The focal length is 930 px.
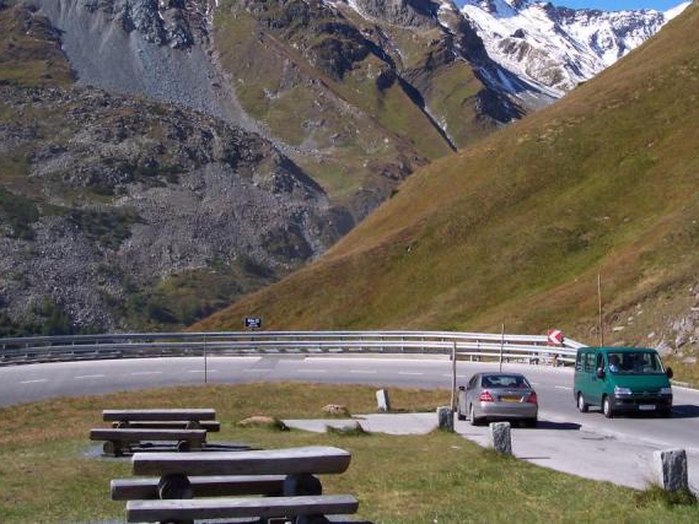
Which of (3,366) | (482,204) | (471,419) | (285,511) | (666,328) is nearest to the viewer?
(285,511)

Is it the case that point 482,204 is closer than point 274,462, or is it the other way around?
point 274,462

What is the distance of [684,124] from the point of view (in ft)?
242

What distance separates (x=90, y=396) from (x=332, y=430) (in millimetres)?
15237

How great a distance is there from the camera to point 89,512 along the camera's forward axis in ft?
37.1

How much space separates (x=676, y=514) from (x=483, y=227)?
6348cm

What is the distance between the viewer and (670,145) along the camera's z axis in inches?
2831

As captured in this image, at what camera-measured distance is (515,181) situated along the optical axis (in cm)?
7732

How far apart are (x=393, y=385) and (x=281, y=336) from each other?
2289 centimetres

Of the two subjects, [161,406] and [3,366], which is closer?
[161,406]

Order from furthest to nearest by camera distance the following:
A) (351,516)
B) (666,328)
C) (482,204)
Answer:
1. (482,204)
2. (666,328)
3. (351,516)

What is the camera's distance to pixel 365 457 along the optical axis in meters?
16.5

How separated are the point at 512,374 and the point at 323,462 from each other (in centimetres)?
1754

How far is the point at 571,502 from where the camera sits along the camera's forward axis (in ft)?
39.1

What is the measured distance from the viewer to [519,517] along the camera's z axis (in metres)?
10.9

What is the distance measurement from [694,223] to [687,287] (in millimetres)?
12158

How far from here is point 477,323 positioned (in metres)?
61.3

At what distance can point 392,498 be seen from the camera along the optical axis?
40.2ft

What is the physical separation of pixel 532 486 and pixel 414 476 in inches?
73.7

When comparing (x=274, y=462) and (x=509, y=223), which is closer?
(x=274, y=462)

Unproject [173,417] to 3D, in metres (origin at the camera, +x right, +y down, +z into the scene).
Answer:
(-3.43, 3.05, 18.38)

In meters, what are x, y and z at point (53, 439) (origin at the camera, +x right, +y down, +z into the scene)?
(-6.22, 3.75, 19.92)

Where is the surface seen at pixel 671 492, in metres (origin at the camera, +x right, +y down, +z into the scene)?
(4.07, 2.92, 11.55)
